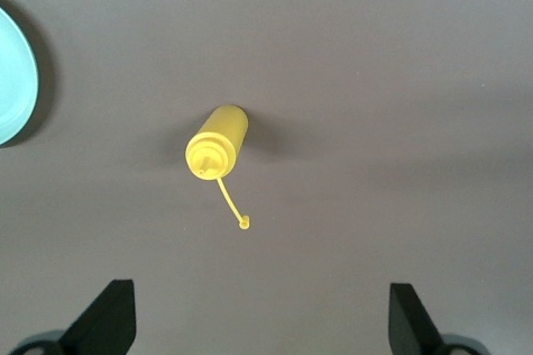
need to line up on the yellow squeeze bottle located at x=213, y=148, how much each way Left by 6.2 cm, up by 1.8 cm.
What is the remaining forward travel for the fingers to reach the yellow squeeze bottle located at x=213, y=148? About 24.3 cm.
